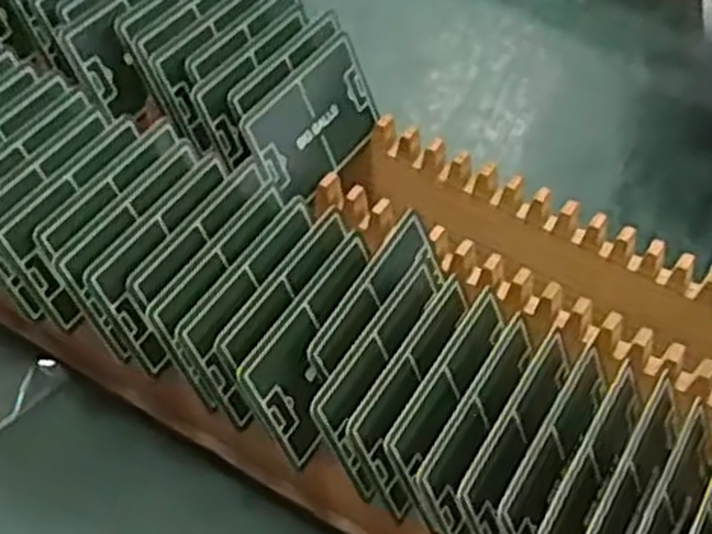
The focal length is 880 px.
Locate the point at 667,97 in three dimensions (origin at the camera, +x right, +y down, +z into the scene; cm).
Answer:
(19.6, -10.4, 58.8)

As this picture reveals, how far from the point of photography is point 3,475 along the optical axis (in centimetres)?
38.2

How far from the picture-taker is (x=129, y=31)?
0.416 m

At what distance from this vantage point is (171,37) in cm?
41.7

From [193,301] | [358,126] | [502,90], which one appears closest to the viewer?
[193,301]

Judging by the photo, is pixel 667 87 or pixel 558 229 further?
pixel 667 87

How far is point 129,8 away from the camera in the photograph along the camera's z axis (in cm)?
42.6

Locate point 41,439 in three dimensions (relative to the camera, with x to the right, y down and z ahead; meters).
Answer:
(-0.146, 0.080, 0.395)

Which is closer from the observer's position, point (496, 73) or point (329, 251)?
point (329, 251)

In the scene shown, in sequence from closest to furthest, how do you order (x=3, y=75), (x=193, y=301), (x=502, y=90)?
(x=193, y=301) < (x=3, y=75) < (x=502, y=90)

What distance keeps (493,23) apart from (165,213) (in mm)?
354

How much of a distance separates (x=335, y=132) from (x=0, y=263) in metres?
0.165

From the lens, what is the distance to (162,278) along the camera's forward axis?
0.329 meters

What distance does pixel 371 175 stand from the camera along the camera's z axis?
0.436 metres

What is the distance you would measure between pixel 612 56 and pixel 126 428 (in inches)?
16.09

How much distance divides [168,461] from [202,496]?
2.3 centimetres

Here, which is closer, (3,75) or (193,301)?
(193,301)

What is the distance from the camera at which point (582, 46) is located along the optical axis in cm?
61.9

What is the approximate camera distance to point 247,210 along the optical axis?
13.92 inches

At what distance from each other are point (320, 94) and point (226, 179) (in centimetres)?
7.8

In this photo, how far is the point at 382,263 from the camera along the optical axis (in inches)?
13.40

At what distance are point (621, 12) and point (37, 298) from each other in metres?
0.470

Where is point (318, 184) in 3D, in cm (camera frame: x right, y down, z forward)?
(-1.8, -3.6, 41.1)
